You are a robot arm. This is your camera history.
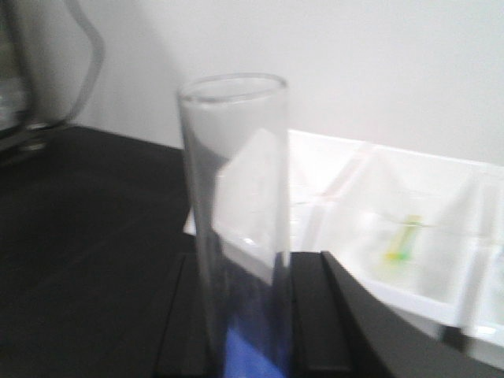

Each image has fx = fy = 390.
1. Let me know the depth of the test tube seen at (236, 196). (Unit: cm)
9 cm.
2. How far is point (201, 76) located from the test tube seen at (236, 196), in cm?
69 cm.
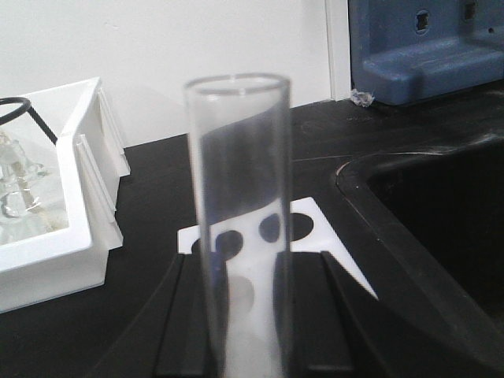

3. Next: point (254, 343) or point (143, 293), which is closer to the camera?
Point (254, 343).
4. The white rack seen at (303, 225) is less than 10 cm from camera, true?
No.
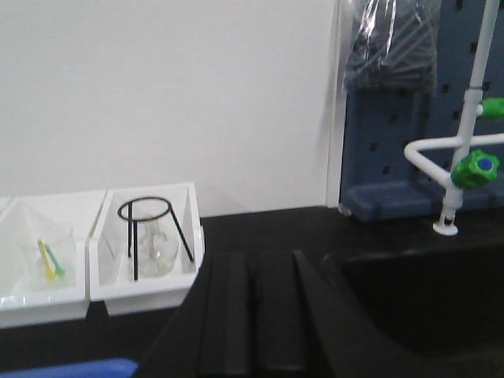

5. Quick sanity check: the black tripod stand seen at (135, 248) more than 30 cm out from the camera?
Yes.
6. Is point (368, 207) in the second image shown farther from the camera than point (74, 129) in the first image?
No.
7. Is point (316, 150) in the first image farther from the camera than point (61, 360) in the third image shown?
Yes.
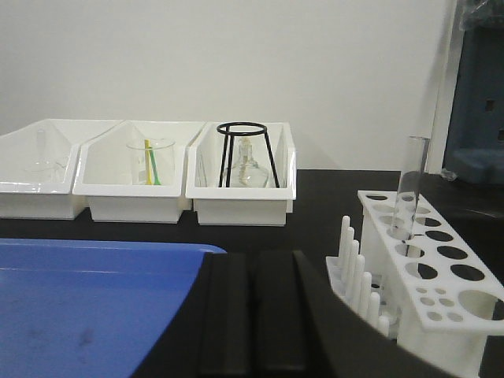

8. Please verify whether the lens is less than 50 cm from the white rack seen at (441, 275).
Yes.
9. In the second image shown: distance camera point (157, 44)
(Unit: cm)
49 cm.
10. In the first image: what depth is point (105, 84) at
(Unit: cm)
88 cm.
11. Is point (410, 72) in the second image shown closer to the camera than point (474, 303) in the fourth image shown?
No.
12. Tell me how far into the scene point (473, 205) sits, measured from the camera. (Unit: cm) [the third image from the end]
42 cm.
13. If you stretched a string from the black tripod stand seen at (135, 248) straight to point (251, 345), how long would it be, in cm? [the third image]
54 cm.
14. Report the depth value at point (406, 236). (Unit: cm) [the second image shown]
30 cm.
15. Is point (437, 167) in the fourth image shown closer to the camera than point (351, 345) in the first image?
No.
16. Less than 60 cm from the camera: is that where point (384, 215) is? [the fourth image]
Yes.
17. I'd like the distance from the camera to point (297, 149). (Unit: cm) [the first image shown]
62 cm.
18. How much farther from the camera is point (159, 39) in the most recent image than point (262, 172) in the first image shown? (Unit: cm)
67 cm.
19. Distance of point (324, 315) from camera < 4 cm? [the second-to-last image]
No.
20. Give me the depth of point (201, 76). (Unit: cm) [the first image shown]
74 cm.
